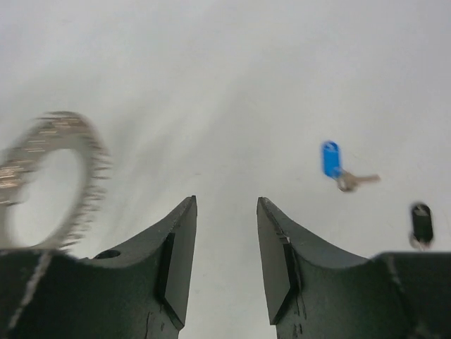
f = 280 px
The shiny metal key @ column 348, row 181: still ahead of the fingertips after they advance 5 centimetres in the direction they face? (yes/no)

Yes.

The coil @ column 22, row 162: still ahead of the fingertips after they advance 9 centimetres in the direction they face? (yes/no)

No.

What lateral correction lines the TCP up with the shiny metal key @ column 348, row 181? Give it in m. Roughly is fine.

That's 0.15 metres to the right.

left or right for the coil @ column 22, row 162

Left.

